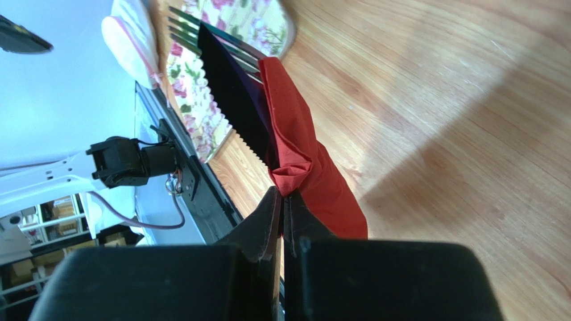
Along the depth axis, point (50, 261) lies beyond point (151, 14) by 384.3 centimetres.
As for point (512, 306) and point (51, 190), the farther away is point (51, 190).
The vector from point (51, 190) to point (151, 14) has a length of 39.1 centimetres.
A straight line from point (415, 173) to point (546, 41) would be 10.6 centimetres long.
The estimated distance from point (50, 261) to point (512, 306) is 586.7 centimetres.
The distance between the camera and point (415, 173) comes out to 21.9 centimetres.
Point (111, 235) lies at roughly 429.9 centimetres from the camera.
